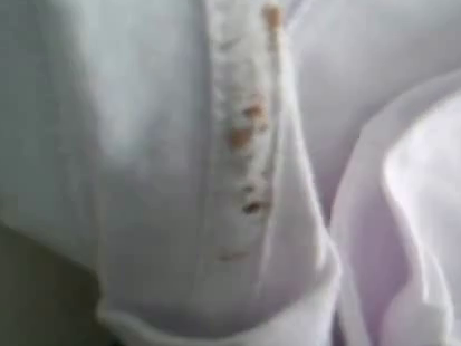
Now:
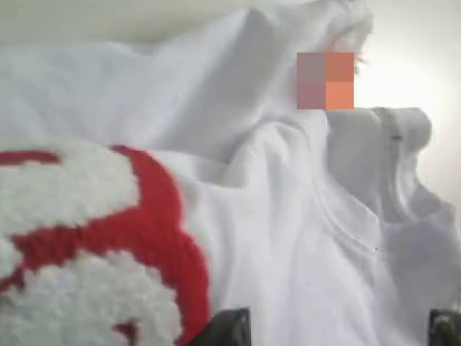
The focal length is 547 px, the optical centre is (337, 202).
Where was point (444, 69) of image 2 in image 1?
out of view
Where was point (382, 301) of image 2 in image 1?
out of view
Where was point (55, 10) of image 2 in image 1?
out of view
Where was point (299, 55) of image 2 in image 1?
out of view
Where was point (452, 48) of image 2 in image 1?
out of view
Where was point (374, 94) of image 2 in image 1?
out of view
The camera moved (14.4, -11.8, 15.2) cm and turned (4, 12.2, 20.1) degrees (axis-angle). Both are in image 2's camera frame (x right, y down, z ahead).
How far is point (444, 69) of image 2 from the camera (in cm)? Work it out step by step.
In image 1: out of view, so can't triangulate
Estimated depth ≈ 40.5 cm
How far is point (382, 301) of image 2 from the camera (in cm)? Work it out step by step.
In image 1: out of view, so can't triangulate
Estimated depth ≈ 26.6 cm
